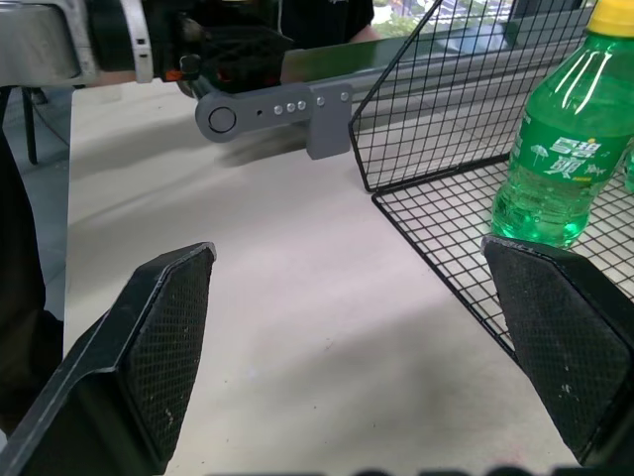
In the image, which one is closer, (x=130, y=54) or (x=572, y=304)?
(x=572, y=304)

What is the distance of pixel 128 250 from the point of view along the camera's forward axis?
0.270 metres

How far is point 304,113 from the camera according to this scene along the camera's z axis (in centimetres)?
33.7

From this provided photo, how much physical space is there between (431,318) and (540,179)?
4.29 inches

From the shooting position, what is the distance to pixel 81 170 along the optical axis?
1.116ft

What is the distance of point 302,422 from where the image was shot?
0.187 m

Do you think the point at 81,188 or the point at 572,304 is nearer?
the point at 572,304

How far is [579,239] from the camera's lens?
0.921 feet

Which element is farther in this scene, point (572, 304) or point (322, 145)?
point (322, 145)

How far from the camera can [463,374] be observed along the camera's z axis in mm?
204

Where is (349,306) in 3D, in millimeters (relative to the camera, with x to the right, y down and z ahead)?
(23, 42, 237)

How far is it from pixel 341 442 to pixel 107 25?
276 millimetres

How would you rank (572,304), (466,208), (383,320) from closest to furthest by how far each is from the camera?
1. (572,304)
2. (383,320)
3. (466,208)

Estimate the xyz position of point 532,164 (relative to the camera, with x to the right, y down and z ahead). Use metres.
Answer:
(0.134, -0.045, 0.236)

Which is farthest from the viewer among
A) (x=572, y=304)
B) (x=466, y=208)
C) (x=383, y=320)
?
(x=466, y=208)

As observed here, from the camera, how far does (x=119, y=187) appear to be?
12.55 inches

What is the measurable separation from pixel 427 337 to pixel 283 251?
11.1 cm

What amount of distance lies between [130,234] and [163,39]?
0.448 feet

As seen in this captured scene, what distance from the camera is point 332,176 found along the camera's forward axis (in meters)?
0.342

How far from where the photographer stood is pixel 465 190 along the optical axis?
325 millimetres

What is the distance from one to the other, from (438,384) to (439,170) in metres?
0.202

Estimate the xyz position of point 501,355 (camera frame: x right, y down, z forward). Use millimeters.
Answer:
(104, 64, 212)

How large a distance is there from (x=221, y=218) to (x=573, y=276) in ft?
0.850
